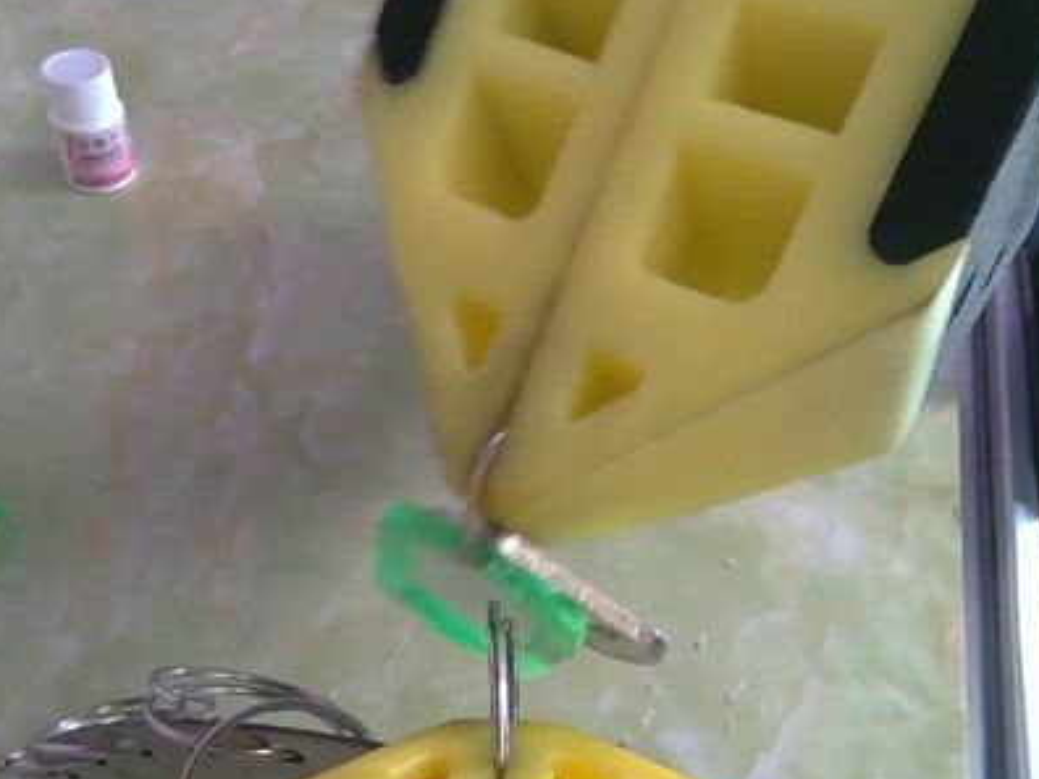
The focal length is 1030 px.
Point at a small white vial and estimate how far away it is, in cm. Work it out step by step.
Pixel: (82, 103)
Endpoints: (70, 52), (108, 193)
Size in the image = sqrt((108 - 70)^2 + (193 - 52)^2) = 146 px
Actual size: about 5.7 cm
Depth = focal length * actual size / size in the image = 1030 * 5.7 / 146 = 40.2 cm
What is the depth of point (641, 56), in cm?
7.7
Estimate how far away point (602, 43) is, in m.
0.09
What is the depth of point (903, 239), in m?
0.07
